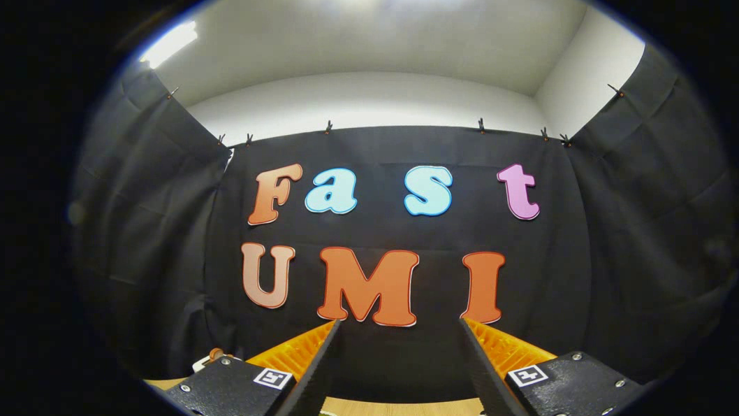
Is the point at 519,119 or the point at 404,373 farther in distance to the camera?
the point at 519,119

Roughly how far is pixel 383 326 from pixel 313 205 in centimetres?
58.6

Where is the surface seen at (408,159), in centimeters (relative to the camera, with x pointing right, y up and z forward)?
(15.6, 23.2, 92.3)

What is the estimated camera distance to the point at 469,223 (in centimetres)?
76.4

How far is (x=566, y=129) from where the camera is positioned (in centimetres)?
113.9

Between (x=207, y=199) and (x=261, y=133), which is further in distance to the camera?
(x=261, y=133)

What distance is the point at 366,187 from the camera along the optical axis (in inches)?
35.28

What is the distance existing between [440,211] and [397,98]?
46.59 inches

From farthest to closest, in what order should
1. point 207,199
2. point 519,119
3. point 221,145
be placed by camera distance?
point 519,119 > point 221,145 > point 207,199

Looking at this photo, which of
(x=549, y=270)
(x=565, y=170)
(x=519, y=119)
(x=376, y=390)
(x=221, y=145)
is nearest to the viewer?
(x=376, y=390)

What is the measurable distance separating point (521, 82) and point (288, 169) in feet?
6.71

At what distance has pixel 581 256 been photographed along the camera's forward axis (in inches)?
23.15

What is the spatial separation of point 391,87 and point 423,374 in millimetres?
2011

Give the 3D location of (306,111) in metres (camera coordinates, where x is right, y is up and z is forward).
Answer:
(-0.476, 0.809, 1.499)

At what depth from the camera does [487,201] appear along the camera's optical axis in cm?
78.5

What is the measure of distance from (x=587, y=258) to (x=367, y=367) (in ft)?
3.24

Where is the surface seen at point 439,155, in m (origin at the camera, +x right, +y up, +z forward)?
(0.288, 0.258, 0.910)

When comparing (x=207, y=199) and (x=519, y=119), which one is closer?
(x=207, y=199)

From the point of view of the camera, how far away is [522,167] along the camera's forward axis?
2.694 ft

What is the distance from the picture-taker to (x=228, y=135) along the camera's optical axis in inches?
59.18

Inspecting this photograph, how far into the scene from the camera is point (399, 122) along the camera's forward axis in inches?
55.31

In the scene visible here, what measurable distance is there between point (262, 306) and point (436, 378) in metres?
0.75

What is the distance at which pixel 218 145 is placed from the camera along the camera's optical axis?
1089 mm
